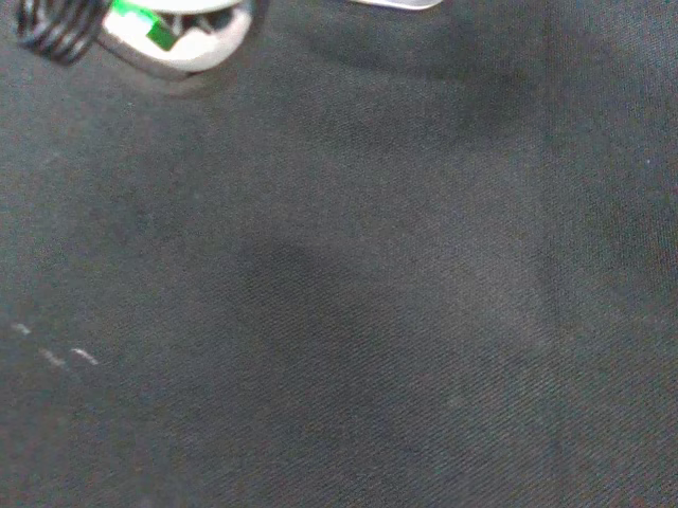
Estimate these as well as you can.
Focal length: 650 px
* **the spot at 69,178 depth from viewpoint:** 6.2 inches
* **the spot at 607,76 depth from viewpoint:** 7.0 inches
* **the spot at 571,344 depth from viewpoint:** 5.7 inches
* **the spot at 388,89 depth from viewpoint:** 6.8 inches
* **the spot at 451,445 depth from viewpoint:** 5.3 inches
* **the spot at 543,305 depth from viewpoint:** 5.9 inches
